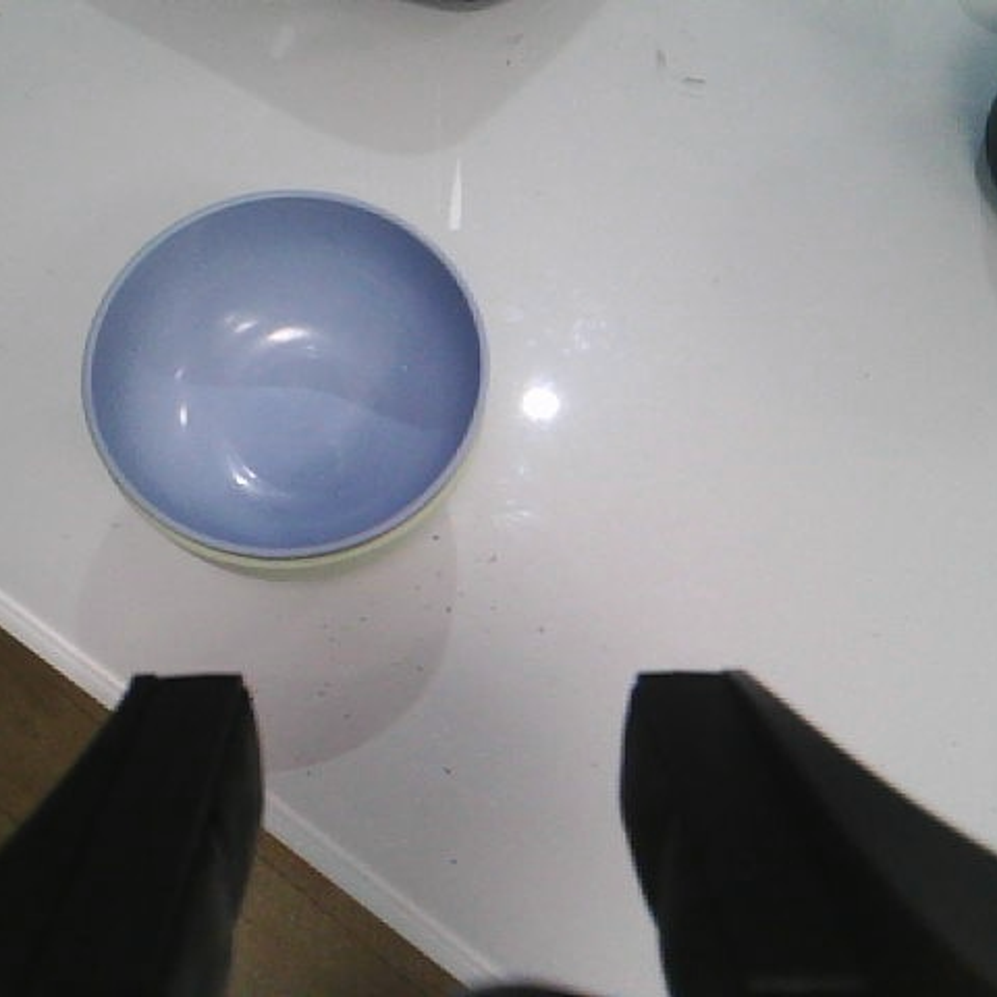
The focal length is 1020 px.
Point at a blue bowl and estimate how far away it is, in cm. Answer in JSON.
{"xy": [283, 368], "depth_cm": 39.6}
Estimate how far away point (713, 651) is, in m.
0.370
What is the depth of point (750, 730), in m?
0.102
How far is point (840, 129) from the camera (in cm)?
49.6
